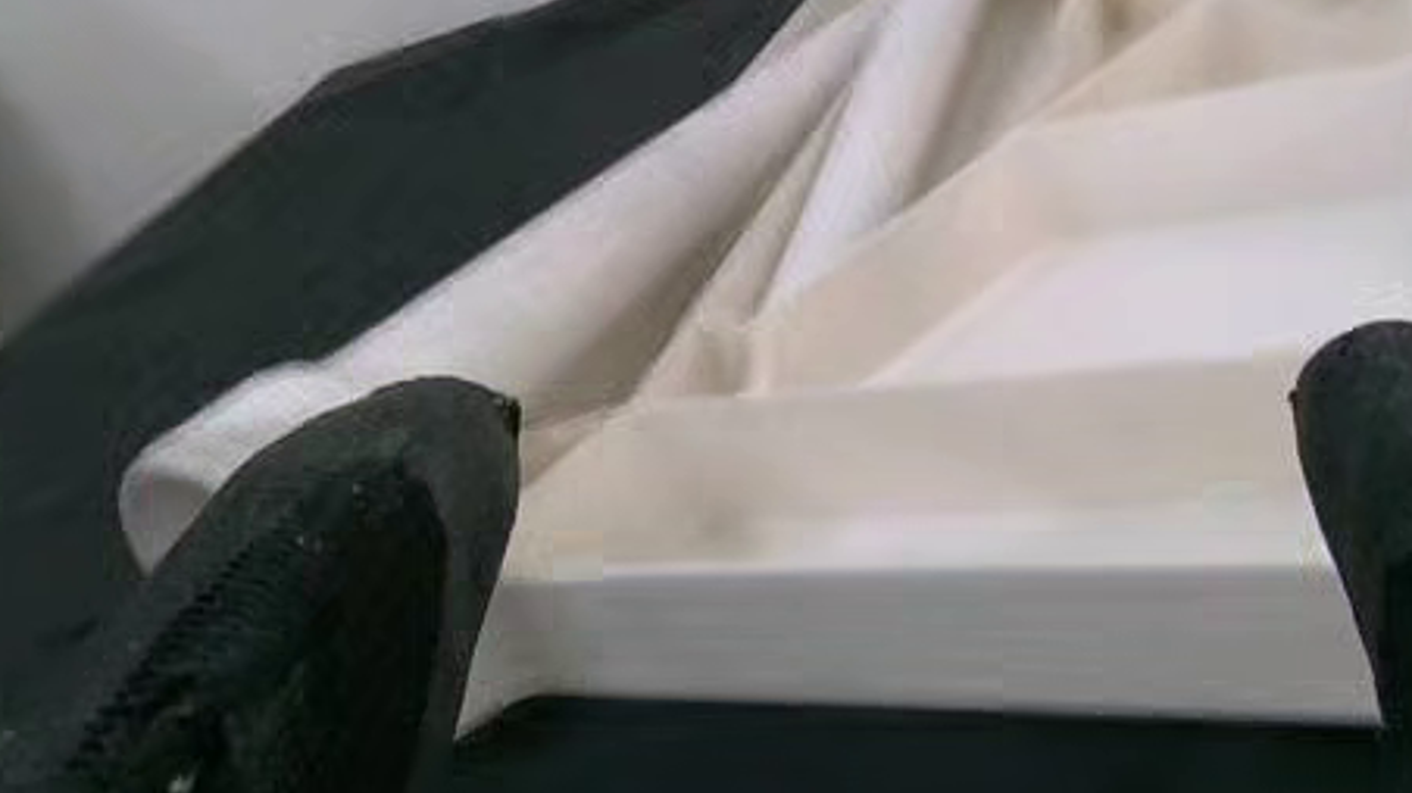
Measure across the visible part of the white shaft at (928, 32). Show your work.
Actual size ≈ 2.3 cm
Endpoints: (887, 17), (966, 47)
Size in pixels = √((966 − 887)² + (47 − 17)²) = 85 px
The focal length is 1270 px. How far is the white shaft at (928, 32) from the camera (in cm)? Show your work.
Distance = focal length × actual size / size in pixels = 1270 × 2.3 / 85 = 34.4 cm
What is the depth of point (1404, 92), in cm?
25.5
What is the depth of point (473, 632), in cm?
9.0
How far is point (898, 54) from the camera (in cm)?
32.7
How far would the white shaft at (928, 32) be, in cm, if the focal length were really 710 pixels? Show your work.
Distance = focal length × actual size / size in pixels = 710 × 2.3 / 85 = 19.2 cm
